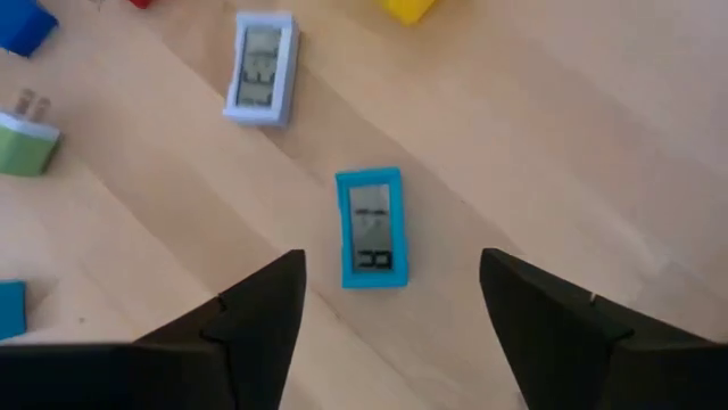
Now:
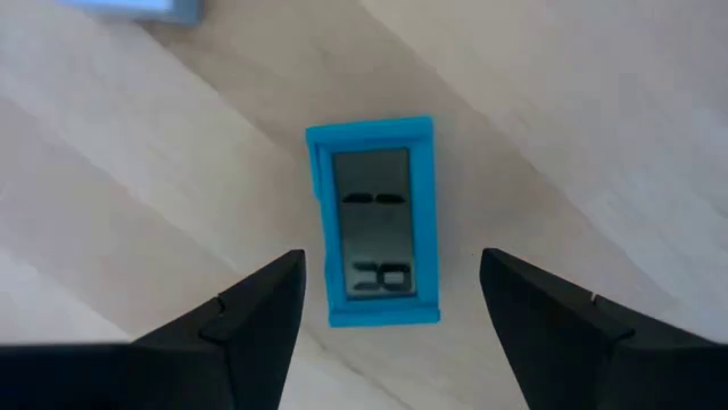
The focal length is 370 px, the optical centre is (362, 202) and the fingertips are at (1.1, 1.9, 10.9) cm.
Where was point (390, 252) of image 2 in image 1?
[379, 244]
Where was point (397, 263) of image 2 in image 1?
[383, 251]
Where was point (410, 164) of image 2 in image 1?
[388, 193]
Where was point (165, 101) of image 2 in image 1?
[266, 166]
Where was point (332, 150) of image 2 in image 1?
[348, 185]
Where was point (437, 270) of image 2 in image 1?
[405, 255]
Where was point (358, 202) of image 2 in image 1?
[362, 214]
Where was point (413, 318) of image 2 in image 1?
[391, 283]
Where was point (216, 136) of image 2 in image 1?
[290, 183]
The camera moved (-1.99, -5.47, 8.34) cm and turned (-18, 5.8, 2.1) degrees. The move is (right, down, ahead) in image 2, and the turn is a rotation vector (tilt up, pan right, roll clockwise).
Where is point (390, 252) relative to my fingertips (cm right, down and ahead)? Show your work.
Same point in image 1: (379, 244)
Lens distortion: small
Corrected for the turn = (379, 244) rotated by (18, -5.8, -2.1) degrees = (341, 127)
Disparity in y = 127 - 252 = -125 px
Pixels from centre = 127 - 202 = -75 px
Depth = (focal length × move down - pixels from centre × move ahead) / disparity = (370 × (-5.47) - (-75) × 8.34) / (-125) = (-2023.9 - (-625.5)) / (-125) = -1398.4 / (-125) = 11.2 cm
Right of the camera = (x - centre x) × depth / focal length = (390 - 362) × 11.2 / 370 = 0.8 cm
Down from the camera = (y - centre y) × depth / focal length = (252 - 202) × 11.2 / 370 = 1.5 cm
Offset = (right, down, depth) - fingertips = (0.8, 1.5, 11.2) - (1.1, 1.9, 10.9) = (-0.3, -0.4, 0.3) cm
Between the fingers? yes
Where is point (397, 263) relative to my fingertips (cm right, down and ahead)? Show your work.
Same point in image 1: (383, 251)
Lens distortion: small
Corrected for the turn = (383, 251) rotated by (18, -5.8, -2.1) degrees = (345, 134)
Disparity in y = 134 - 263 = -129 px
Pixels from centre = 134 - 202 = -68 px
Depth = (focal length × move down - pixels from centre × move ahead) / disparity = (370 × (-5.47) - (-68) × 8.34) / (-129) = (-2023.9 - (-567.12)) / (-129) = -1456.78 / (-129) = 11.3 cm
Right of the camera = (x - centre x) × depth / focal length = (397 - 362) × 11.3 / 370 = 1.1 cm
Down from the camera = (y - centre y) × depth / focal length = (263 - 202) × 11.3 / 370 = 1.9 cm
Offset = (right, down, depth) - fingertips = (1.1, 1.9, 11.3) - (1.1, 1.9, 10.9) = (0.0, 0.0, 0.4) cm
Between the fingers? yes
